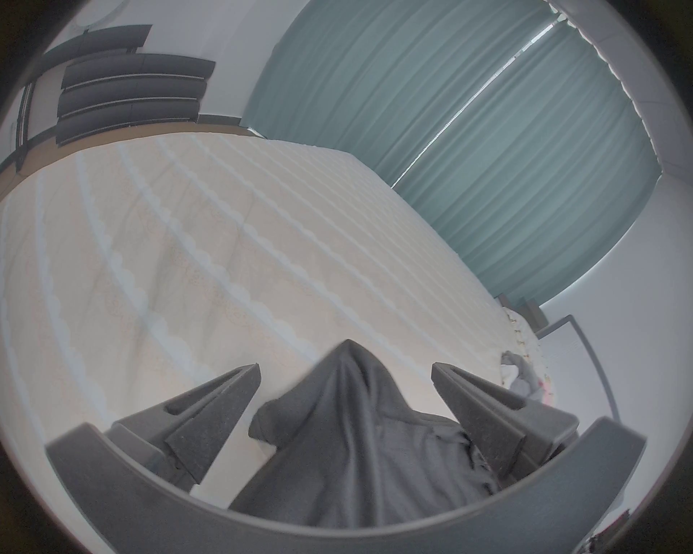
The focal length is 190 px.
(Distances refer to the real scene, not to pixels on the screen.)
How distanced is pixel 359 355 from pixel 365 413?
0.057m

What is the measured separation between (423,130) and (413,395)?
1449 mm

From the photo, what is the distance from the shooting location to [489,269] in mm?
1286

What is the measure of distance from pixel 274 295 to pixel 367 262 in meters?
0.194

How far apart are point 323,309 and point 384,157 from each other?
135.2 centimetres

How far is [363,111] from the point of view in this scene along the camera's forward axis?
1063mm

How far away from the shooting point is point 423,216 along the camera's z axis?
51.05 inches

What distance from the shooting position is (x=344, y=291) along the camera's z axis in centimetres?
25.8

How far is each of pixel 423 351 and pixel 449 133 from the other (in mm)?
1374

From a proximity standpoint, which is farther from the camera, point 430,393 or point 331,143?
point 331,143

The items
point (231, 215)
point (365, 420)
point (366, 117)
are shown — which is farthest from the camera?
point (366, 117)

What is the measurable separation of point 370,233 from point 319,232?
0.523 ft

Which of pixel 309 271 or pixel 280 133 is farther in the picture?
pixel 280 133

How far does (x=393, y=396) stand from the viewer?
18.1 cm

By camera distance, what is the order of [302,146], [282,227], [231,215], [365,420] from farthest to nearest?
[302,146], [282,227], [231,215], [365,420]

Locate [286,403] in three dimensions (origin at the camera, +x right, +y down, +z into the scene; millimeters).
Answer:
(-44, 95, 120)

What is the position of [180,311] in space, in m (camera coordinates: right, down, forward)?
(-0.139, 0.030, 0.124)

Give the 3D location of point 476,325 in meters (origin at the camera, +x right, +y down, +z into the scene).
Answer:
(0.427, 0.159, 0.521)

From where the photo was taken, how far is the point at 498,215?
107.5 centimetres

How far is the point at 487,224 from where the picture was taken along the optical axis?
113.5cm

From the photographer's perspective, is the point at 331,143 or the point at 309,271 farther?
the point at 331,143

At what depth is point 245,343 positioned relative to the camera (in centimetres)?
14.5

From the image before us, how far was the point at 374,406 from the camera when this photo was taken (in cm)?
16.2
